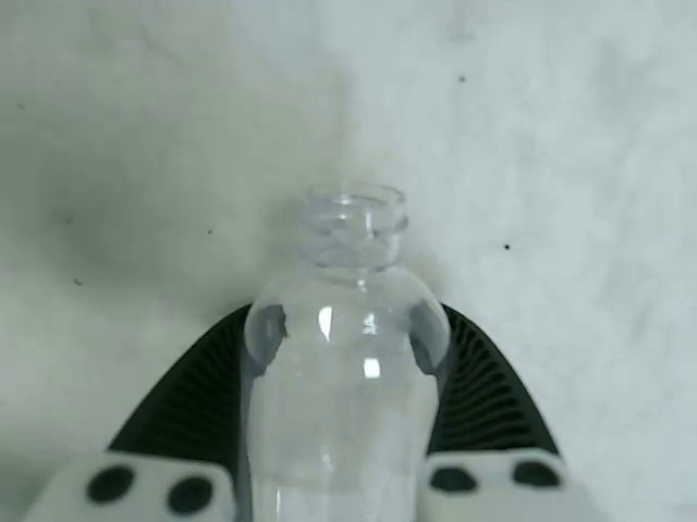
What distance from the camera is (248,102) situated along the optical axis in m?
0.109

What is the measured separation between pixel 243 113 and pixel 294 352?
0.063 meters

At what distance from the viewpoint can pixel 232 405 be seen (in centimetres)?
9.7

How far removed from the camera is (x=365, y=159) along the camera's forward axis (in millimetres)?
113

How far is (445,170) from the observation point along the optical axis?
113 mm

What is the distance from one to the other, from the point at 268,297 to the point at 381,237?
0.033 m

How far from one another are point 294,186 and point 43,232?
64mm

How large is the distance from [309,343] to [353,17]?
3.09 inches

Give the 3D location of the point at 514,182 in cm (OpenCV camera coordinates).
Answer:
(3.5, -1.8, 11.2)

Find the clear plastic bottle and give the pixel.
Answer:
(343, 359)

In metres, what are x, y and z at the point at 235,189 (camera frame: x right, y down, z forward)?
(-0.029, -0.017, 0.117)

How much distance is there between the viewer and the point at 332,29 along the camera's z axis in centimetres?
10.2

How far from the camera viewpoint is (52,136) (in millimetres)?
112

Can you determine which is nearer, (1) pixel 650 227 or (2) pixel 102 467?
(2) pixel 102 467

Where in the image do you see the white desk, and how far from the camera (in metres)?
(566, 132), 0.106 metres

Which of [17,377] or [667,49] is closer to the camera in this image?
[667,49]

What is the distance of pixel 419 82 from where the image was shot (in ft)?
0.347

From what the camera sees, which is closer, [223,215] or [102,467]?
[102,467]

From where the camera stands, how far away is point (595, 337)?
12.8 centimetres
